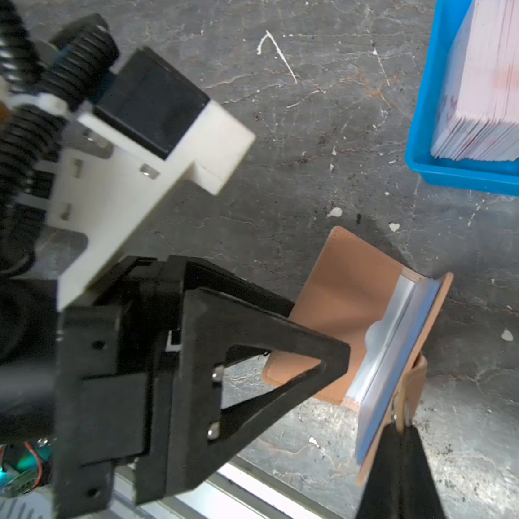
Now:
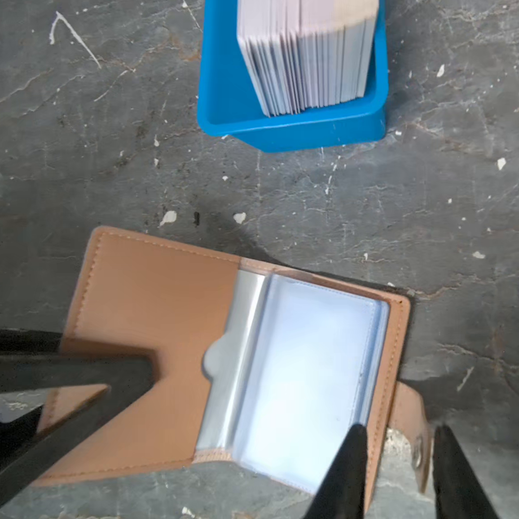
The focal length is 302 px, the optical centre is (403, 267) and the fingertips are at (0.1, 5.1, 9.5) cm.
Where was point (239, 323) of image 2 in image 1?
[392, 313]
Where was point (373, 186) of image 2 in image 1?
[507, 229]
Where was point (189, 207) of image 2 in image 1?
[354, 208]
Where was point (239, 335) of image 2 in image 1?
[389, 321]
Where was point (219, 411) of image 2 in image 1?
[364, 373]
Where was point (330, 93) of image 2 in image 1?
[491, 154]
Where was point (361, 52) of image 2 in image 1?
out of view
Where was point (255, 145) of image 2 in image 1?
[421, 176]
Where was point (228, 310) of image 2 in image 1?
[388, 302]
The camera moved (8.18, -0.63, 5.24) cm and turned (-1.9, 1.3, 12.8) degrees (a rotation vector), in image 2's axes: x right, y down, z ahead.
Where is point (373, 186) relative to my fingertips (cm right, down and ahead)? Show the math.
Same point in image 1: (507, 229)
Lens distortion: small
Corrected for the turn = (507, 229) rotated by (1.9, -1.3, -12.8) degrees = (488, 198)
Shift in x = 488 - 373 = 115 px
Pixels from centre = 488 - 403 = 85 px
Depth = (focal length * move right - pixels from centre * move ahead) / shift = (302 * 8.18 - 85 * 5.24) / 115 = (2470.36 - 445.4) / 115 = 2024.96 / 115 = 17.6 cm
Right of the camera ~ -1.8 cm
Down from the camera ~ -4.4 cm
Offset = (right, down, depth) - fingertips = (-1.8, -4.4, 17.6) - (0.1, 5.1, 9.5) = (-1.9, -9.5, 8.1) cm
Between the fingers? no
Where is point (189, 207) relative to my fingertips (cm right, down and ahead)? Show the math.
Same point in image 1: (354, 208)
Lens distortion: small
Corrected for the turn = (354, 208) rotated by (1.9, -1.3, -12.8) degrees = (334, 211)
Shift in x = 334 - 189 = 145 px
Pixels from centre = 334 - 403 = -69 px
Depth = (focal length * move right - pixels from centre * move ahead) / shift = (302 * 8.18 - (-69) * 5.24) / 145 = (2470.36 - (-361.56)) / 145 = 2831.92 / 145 = 19.5 cm
Right of the camera ~ -13.8 cm
Down from the camera ~ -3.6 cm
Offset = (right, down, depth) - fingertips = (-13.8, -3.6, 19.5) - (0.1, 5.1, 9.5) = (-13.9, -8.7, 10.0) cm
Between the fingers? no
